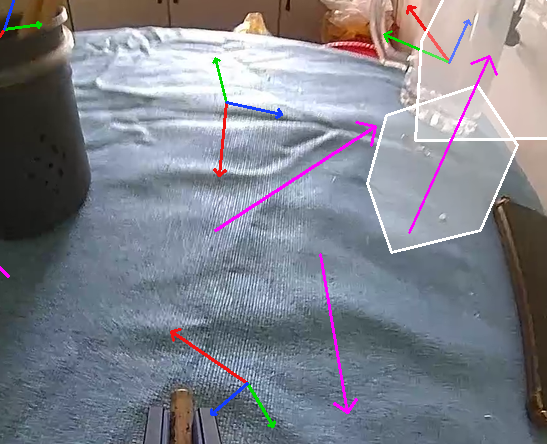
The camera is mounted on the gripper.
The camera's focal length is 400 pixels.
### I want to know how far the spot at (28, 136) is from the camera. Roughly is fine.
15 centimetres.

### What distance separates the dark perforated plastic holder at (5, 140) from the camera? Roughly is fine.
14 centimetres.

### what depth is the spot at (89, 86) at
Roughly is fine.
31 centimetres.

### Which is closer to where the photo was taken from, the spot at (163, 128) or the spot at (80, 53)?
The spot at (163, 128).

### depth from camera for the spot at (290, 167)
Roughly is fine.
24 centimetres.

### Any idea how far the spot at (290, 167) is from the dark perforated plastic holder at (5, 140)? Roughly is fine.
16 centimetres.

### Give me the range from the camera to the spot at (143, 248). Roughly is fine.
18 centimetres.

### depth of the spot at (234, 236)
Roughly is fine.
19 centimetres.

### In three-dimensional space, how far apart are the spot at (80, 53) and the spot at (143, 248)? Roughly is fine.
31 centimetres.

